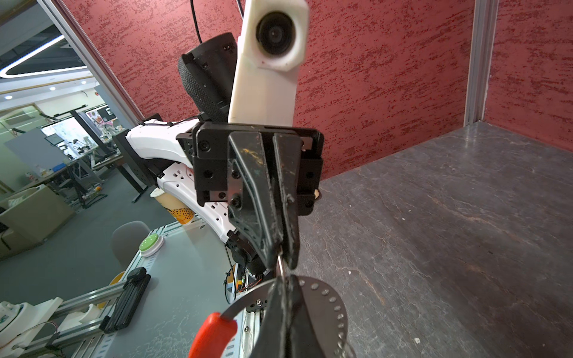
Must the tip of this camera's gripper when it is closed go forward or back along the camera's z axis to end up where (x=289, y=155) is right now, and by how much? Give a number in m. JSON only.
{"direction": "forward", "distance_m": 0.033}

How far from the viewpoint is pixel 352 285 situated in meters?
0.41

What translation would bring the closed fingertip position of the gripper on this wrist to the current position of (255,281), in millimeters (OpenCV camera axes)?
(-65, 189, 383)

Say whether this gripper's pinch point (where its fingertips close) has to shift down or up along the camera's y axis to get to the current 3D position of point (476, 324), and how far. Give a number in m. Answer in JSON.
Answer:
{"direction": "down", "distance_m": 0.163}

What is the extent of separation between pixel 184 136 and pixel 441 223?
0.53 metres

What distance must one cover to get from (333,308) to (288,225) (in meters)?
0.06

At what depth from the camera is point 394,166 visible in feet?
2.09

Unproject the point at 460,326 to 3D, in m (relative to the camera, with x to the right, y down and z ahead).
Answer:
(0.272, 0.220, 0.308)

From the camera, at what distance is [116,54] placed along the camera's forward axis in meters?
0.55

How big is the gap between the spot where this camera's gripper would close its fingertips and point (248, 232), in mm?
41

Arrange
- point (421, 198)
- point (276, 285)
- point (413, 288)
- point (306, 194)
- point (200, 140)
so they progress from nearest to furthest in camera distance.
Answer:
1. point (276, 285)
2. point (200, 140)
3. point (306, 194)
4. point (413, 288)
5. point (421, 198)

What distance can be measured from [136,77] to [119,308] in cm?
61.8

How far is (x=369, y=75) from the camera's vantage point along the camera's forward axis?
0.61m

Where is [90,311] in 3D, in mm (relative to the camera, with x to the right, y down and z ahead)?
(-574, 386, 599)

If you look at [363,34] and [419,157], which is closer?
[363,34]

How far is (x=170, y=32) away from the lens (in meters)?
0.53

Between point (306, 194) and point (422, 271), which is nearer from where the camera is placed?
point (306, 194)

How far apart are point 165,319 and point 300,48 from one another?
0.64m

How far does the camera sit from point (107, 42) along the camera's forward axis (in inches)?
21.13

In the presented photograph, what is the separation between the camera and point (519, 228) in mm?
380

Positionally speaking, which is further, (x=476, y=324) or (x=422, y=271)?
(x=422, y=271)

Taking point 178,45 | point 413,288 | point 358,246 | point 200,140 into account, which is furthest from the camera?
point 178,45

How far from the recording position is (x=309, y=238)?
54.1 cm

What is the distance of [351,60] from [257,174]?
612 millimetres

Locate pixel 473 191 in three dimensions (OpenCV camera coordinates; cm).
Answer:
(44.7, 3.9, 47.2)

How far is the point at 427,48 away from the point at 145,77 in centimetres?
82.7

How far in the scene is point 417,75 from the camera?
624 millimetres
